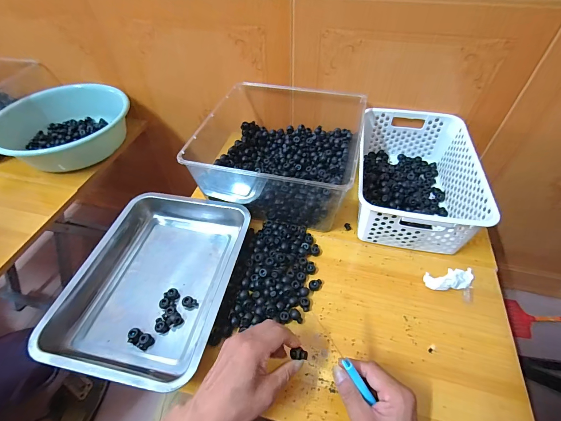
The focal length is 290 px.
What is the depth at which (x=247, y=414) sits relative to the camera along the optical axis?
0.300 metres

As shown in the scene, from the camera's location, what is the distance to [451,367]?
40.4 centimetres

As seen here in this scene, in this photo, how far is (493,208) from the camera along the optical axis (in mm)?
448

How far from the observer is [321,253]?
53.1 centimetres

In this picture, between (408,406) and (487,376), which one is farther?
(487,376)

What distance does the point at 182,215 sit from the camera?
606 millimetres

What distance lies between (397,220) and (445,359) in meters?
0.207

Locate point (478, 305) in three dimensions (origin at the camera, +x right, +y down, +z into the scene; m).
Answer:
(0.312, 0.151, 0.458)

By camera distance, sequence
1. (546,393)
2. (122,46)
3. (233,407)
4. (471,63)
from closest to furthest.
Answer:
1. (233,407)
2. (471,63)
3. (122,46)
4. (546,393)

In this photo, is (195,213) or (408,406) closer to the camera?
(408,406)

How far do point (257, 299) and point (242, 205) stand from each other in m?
0.176

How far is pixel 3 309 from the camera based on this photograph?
3.140 ft

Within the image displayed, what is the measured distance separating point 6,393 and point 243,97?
0.779 metres

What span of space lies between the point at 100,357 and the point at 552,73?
894mm

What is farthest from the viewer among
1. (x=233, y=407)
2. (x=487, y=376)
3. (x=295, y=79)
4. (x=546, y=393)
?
(x=546, y=393)

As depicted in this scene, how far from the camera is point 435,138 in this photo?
2.144 feet

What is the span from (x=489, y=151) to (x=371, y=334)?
51.6 cm

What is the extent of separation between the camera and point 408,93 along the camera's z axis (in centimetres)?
63.9

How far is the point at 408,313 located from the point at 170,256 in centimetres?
42.1

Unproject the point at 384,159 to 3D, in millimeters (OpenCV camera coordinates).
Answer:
(248, -122, 688)

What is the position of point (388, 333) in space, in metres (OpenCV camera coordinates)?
(0.162, 0.185, 0.435)

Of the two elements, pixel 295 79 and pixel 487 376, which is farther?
pixel 295 79

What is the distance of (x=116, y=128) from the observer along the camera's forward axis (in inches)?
28.90
